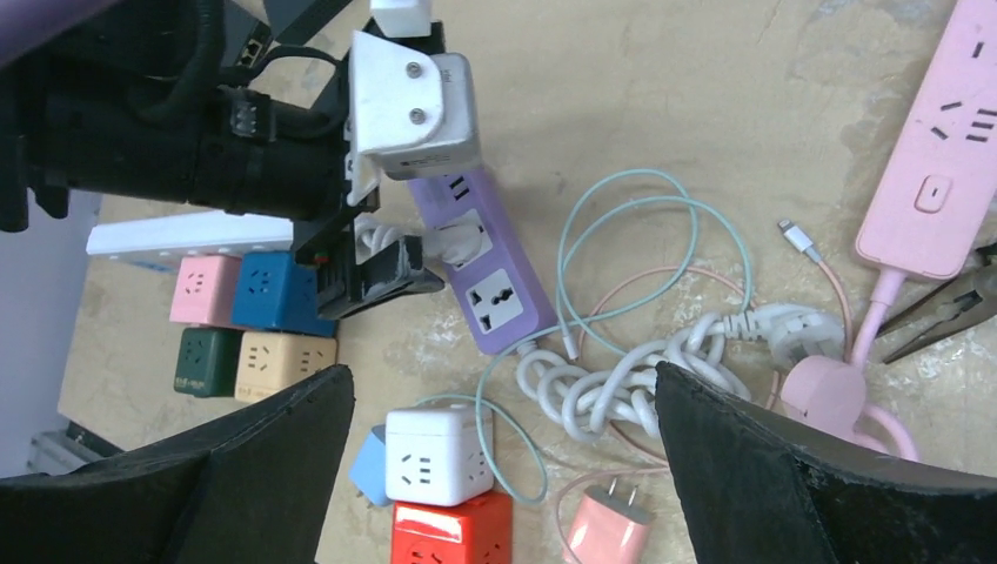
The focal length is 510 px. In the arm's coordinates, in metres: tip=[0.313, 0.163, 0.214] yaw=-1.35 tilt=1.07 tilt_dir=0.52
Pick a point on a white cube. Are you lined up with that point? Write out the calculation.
White cube: pixel (437, 472)
Spot straight below the gripper: (640, 379)
Gap right in the image: about -0.121 m
Gap up in the image: about -0.056 m
Image right, in the arm's axes = (cos(yaw), sin(yaw)) = (cos(-1.35), sin(-1.35)) = (0.219, -0.976)
Image up, in the arm's axes = (-sin(yaw), cos(yaw)) = (0.976, 0.219)
Move = gap right * image right + gap up * image up = -0.121 * (0.219, -0.976) + (-0.056) * (0.976, 0.219) = (-0.081, 0.106) m
Goal = tip + move = (0.313, 0.163) + (-0.081, 0.106) = (0.232, 0.269) m
Distance to move = sqrt((-0.081)^2 + 0.106^2) = 0.133 m
Lined up (within 0.02 m)? 0.133 >= 0.02, so no
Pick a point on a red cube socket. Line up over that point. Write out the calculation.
Red cube socket: pixel (441, 535)
Spot straight below the gripper: (640, 379)
Gap right in the image: about -0.118 m
Gap up in the image: about -0.091 m
Image right, in the arm's axes = (cos(yaw), sin(yaw)) = (cos(-1.35), sin(-1.35)) = (0.219, -0.976)
Image up, in the arm's axes = (-sin(yaw), cos(yaw)) = (0.976, 0.219)
Move = gap right * image right + gap up * image up = -0.118 * (0.219, -0.976) + (-0.091) * (0.976, 0.219) = (-0.115, 0.095) m
Goal = tip + move = (0.313, 0.163) + (-0.115, 0.095) = (0.198, 0.258) m
Distance to move = sqrt((-0.115)^2 + 0.095^2) = 0.149 m
Lined up before the move (within 0.02 m)? 0.149 >= 0.02, so no
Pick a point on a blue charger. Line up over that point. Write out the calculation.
Blue charger: pixel (275, 304)
Spot straight below the gripper: (640, 379)
Gap right in the image: about -0.261 m
Gap up in the image: about 0.057 m
Image right, in the arm's axes = (cos(yaw), sin(yaw)) = (cos(-1.35), sin(-1.35)) = (0.219, -0.976)
Image up, in the arm's axes = (-sin(yaw), cos(yaw)) = (0.976, 0.219)
Move = gap right * image right + gap up * image up = -0.261 * (0.219, -0.976) + 0.057 * (0.976, 0.219) = (-0.002, 0.267) m
Goal = tip + move = (0.313, 0.163) + (-0.002, 0.267) = (0.311, 0.430) m
Distance to move = sqrt((-0.002)^2 + 0.267^2) = 0.267 m
Lined up before the move (within 0.02 m)? 0.267 >= 0.02, so no
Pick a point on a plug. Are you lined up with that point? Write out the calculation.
Plug: pixel (610, 528)
Spot straight below the gripper: (640, 379)
Gap right in the image: about -0.024 m
Gap up in the image: about -0.084 m
Image right, in the arm's axes = (cos(yaw), sin(yaw)) = (cos(-1.35), sin(-1.35)) = (0.219, -0.976)
Image up, in the arm's axes = (-sin(yaw), cos(yaw)) = (0.976, 0.219)
Move = gap right * image right + gap up * image up = -0.024 * (0.219, -0.976) + (-0.084) * (0.976, 0.219) = (-0.087, 0.005) m
Goal = tip + move = (0.313, 0.163) + (-0.087, 0.005) = (0.226, 0.168) m
Distance to move = sqrt((-0.087)^2 + 0.005^2) = 0.087 m
Lined up (within 0.02 m)? 0.087 >= 0.02, so no
